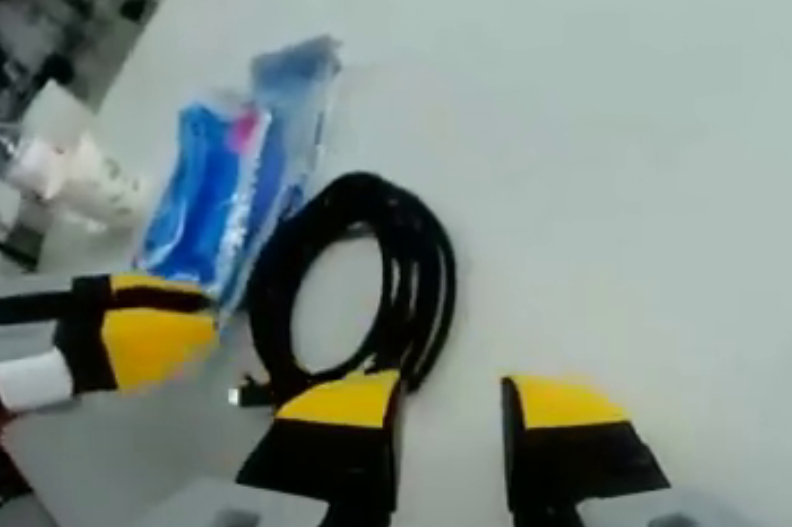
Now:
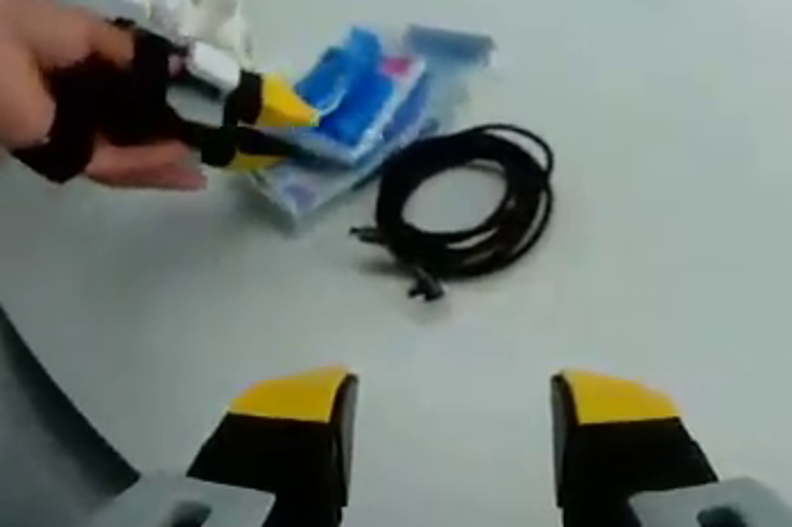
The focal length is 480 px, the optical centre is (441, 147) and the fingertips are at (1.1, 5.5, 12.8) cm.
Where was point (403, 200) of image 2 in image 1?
[281, 325]
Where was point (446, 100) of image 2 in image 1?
[305, 142]
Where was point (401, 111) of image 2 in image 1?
[259, 188]
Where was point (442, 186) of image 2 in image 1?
[322, 282]
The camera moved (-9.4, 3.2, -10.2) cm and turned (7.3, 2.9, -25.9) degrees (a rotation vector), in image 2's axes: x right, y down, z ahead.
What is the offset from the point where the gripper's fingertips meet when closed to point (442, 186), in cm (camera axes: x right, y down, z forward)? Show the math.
In image 1: (322, 282)
Lens distortion: small
With the camera's turn undone = (322, 282) rotated by (-7.3, -2.9, 25.9) degrees = (228, 275)
Shift in x = 228 - 442 = -214 px
Pixels from centre = 228 - 441 = -213 px
Depth = (focal length × move right - pixels from centre × move ahead) / shift = (480 × (-9.4) - (-213) × (-10.2)) / (-214) = (-4512 - 2172.6) / (-214) = -6684.6 / (-214) = 31.2 cm
Right of the camera = (x - centre x) × depth / focal length = (442 - 441) × 31.2 / 480 = 0.1 cm
Down from the camera = (y - centre y) × depth / focal length = (186 - 147) × 31.2 / 480 = 2.5 cm
Offset = (right, down, depth) - fingertips = (0.1, 2.5, 31.2) - (1.1, 5.5, 12.8) = (-1.0, -3.0, 18.4) cm
Between the fingers? no
